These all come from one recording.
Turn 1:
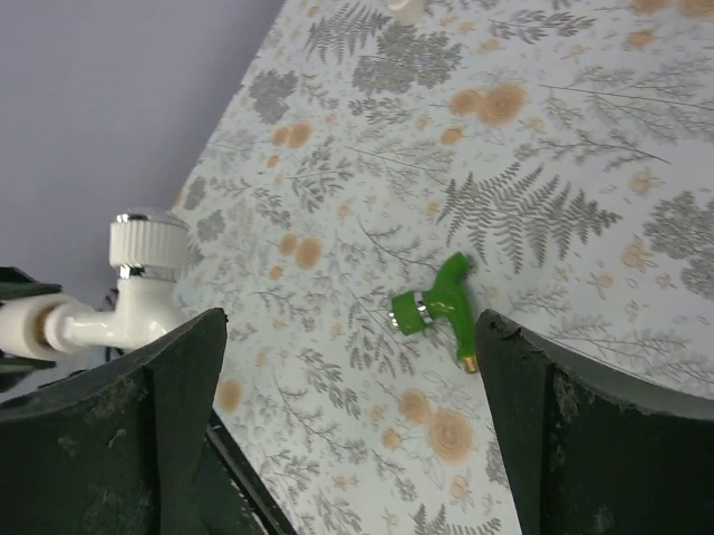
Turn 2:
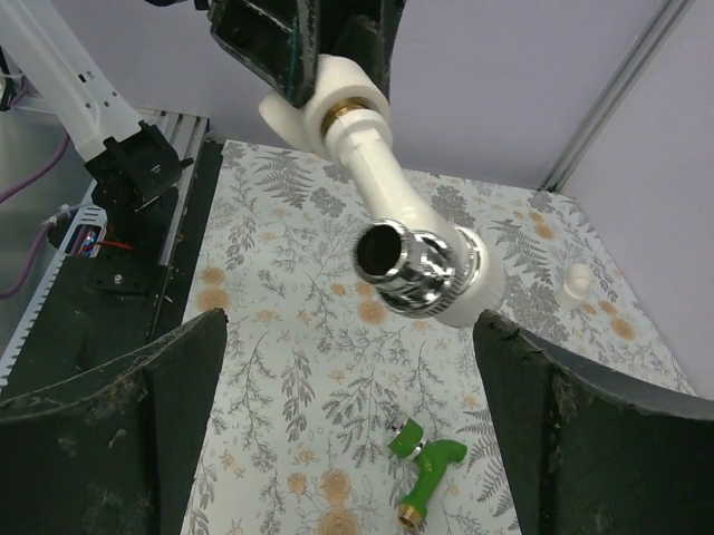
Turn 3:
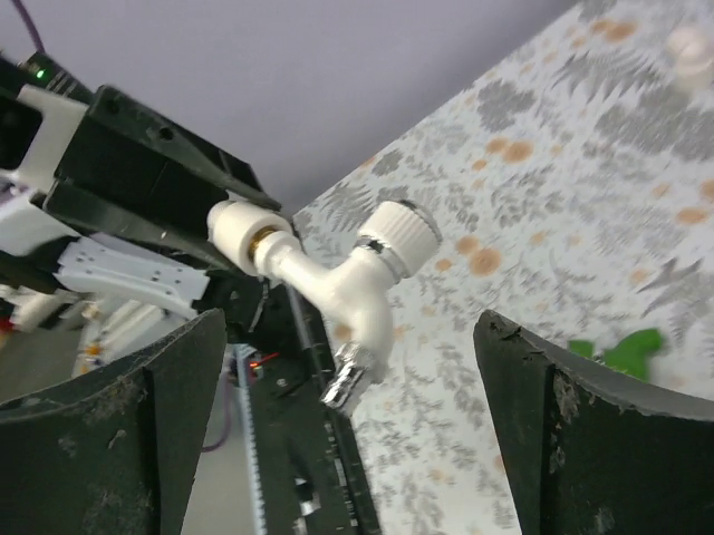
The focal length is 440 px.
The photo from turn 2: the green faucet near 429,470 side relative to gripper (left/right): Right.
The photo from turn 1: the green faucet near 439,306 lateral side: Right.
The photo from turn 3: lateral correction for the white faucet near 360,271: Right 0.5 cm.
